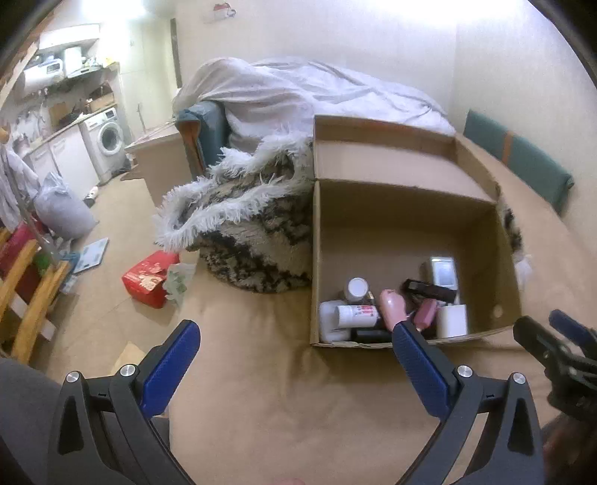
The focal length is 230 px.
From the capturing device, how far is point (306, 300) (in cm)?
31.8

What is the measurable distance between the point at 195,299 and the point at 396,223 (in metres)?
0.329

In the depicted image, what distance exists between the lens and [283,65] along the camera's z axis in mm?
1066

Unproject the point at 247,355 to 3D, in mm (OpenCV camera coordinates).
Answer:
(-61, 126, 260)

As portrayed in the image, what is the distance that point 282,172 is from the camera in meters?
0.325

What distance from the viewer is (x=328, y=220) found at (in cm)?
33.3

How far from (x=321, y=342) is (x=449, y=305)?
18.7 cm

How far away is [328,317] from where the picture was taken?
0.275 m

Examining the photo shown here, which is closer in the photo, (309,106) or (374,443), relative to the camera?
(374,443)

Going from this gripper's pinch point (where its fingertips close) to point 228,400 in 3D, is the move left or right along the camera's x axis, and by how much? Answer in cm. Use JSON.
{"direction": "left", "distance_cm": 7.8}

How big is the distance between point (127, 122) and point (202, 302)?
3090 mm

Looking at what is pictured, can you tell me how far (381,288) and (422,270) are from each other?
7.8cm

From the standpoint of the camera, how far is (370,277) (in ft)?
1.032

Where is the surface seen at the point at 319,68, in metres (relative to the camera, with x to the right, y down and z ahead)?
(0.149, -1.172, 1.107)

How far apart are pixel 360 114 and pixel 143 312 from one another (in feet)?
4.091

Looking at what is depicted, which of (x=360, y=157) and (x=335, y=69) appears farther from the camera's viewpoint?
(x=335, y=69)

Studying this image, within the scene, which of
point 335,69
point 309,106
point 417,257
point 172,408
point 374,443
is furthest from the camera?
point 335,69

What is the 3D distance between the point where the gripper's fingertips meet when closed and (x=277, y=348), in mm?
162

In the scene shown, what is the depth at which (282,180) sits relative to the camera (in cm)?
31.9

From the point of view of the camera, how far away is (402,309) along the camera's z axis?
26.3cm

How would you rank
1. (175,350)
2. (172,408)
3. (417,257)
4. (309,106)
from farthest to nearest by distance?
(309,106) > (417,257) > (172,408) > (175,350)

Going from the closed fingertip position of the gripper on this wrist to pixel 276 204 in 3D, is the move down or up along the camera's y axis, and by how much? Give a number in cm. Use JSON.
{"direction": "up", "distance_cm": 10.2}

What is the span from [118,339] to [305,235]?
3.074 ft

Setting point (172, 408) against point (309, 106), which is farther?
point (309, 106)

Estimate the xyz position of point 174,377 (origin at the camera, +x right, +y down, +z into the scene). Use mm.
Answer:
(-50, 51, 75)

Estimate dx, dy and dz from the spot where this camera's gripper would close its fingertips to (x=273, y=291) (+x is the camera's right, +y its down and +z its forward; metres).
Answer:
(-0.033, 0.020, 0.197)

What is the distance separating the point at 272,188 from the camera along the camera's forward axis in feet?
1.026
